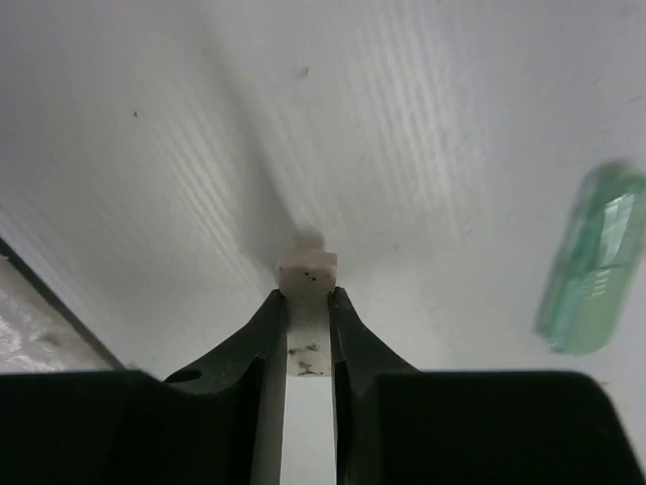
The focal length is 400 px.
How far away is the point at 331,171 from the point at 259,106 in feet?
0.103

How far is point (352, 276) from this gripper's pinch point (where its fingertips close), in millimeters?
21

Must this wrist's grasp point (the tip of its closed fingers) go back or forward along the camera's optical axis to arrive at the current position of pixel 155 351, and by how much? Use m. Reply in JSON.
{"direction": "forward", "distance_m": 0.019}

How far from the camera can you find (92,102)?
117mm

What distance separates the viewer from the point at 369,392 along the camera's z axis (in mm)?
37

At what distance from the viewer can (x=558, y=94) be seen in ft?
0.432

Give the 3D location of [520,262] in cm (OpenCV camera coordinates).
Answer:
(8.2, 0.7, 16.6)

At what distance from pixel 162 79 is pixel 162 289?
77 mm

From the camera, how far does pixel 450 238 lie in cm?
15.6

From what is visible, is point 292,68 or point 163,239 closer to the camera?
point 292,68

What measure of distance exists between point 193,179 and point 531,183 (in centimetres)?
12.2

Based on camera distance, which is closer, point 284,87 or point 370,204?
point 284,87

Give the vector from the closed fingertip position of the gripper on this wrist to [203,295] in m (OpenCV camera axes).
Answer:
(-0.043, 0.000, 0.007)

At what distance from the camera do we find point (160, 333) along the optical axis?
0.538 ft

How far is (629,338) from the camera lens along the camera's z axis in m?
0.201

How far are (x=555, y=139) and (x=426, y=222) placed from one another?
0.053 m

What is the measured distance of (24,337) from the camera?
155 mm

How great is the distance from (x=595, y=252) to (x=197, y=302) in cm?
15.9

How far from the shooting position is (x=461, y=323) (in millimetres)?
181

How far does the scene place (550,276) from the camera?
17.2 centimetres

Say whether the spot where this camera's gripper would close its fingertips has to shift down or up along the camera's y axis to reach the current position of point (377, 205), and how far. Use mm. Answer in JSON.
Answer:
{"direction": "up", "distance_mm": 34}

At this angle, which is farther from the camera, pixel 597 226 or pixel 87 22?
pixel 597 226

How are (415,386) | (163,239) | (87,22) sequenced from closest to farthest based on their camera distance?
1. (415,386)
2. (87,22)
3. (163,239)

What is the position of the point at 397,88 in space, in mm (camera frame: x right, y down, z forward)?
(23, -49, 125)

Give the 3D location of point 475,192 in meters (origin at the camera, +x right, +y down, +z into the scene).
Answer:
(0.056, -0.020, 0.147)

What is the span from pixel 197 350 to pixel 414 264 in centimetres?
9.9

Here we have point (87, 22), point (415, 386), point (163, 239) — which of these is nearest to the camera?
point (415, 386)
